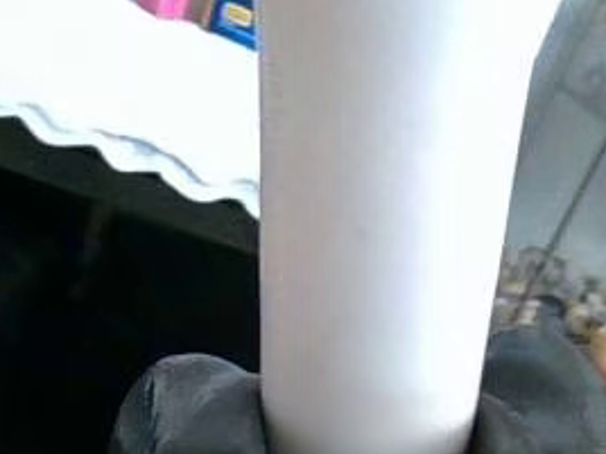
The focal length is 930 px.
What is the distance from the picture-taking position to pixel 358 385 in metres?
0.078

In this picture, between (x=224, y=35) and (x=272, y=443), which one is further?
(x=224, y=35)

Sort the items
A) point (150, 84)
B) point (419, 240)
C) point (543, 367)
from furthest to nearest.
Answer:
point (150, 84) → point (543, 367) → point (419, 240)

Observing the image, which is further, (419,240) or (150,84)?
(150,84)

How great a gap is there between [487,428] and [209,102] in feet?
2.241

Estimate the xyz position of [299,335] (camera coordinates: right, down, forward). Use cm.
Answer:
(0.0, 0.9, 8.0)

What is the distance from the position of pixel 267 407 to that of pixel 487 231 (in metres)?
0.027

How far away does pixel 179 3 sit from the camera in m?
0.804

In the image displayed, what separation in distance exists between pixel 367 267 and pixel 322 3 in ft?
0.066

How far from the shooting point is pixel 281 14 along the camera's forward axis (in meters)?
0.073

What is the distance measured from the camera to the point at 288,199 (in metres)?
0.077

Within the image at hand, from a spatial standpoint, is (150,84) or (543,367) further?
(150,84)

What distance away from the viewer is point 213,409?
0.276 feet

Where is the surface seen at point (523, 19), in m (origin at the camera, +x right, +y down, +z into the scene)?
(0.017, -0.016, 0.073)

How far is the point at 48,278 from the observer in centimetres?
95.2

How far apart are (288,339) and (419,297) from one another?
1.3 cm

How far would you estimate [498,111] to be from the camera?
0.246 ft

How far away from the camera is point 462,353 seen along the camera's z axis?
8.0 centimetres

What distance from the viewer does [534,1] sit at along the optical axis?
73 mm

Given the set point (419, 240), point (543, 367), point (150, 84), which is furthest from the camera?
point (150, 84)

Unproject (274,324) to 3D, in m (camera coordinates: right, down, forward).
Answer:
(-0.003, 0.009, 0.082)

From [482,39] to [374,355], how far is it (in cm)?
2.6
